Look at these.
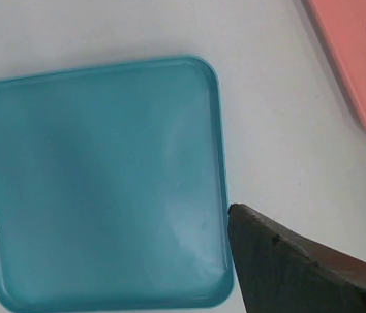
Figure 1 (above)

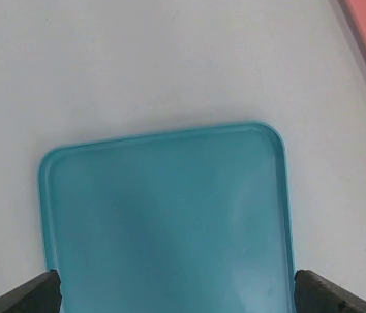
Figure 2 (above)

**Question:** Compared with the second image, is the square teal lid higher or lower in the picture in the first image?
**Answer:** Higher.

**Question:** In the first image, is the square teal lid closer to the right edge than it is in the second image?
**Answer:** No.

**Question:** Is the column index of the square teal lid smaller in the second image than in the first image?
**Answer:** No.

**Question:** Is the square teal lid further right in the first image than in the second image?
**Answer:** No.

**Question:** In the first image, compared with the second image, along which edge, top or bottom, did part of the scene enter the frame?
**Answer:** Bottom.

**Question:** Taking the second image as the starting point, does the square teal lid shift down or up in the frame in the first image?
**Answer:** Up.

